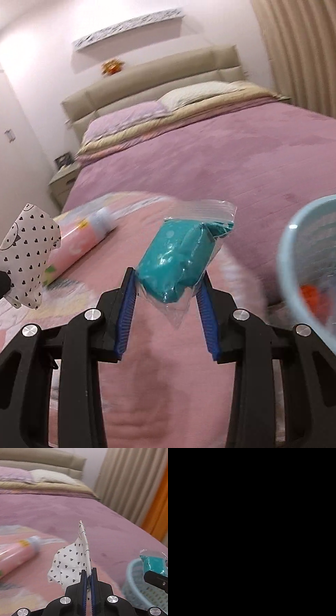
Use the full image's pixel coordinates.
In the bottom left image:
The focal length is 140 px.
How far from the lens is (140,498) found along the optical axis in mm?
1933

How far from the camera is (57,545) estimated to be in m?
0.366

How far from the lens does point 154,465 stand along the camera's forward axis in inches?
65.49

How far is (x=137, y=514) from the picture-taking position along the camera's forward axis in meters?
2.000

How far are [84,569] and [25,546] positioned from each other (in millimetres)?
177

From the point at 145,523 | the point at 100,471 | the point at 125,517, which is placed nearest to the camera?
the point at 145,523

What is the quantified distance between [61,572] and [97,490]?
2766mm

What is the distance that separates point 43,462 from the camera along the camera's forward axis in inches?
74.05

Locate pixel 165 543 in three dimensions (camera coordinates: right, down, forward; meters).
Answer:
(1.129, 0.148, 1.644)

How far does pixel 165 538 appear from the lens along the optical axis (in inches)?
65.45

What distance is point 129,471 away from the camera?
6.772 feet

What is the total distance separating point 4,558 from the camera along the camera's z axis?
0.214m

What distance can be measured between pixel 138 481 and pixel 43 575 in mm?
2093

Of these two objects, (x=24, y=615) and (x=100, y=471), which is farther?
(x=100, y=471)

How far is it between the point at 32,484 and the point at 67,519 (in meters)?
0.755

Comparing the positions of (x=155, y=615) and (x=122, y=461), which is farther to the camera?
(x=122, y=461)

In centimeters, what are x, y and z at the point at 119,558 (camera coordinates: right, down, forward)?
(20.9, 15.5, 76.9)
